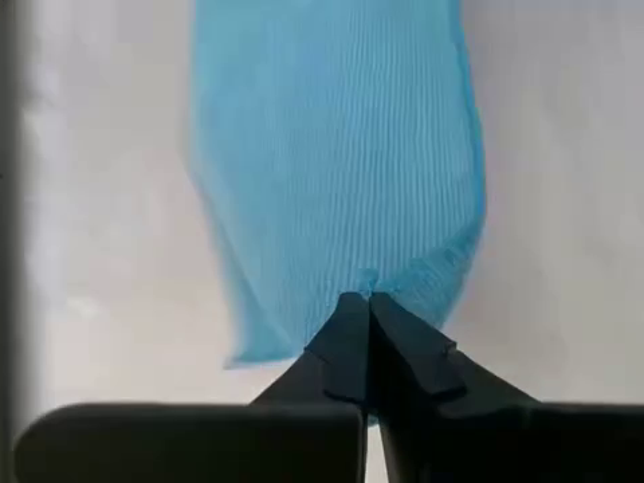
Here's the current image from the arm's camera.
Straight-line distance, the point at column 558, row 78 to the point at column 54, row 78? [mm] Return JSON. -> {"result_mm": 439}
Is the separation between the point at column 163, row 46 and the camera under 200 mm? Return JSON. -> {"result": false}
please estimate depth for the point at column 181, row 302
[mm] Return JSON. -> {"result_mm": 335}
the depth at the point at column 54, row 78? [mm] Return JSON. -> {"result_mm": 421}
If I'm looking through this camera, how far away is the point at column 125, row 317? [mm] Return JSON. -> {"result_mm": 350}
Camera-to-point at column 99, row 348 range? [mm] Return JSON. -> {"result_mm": 353}
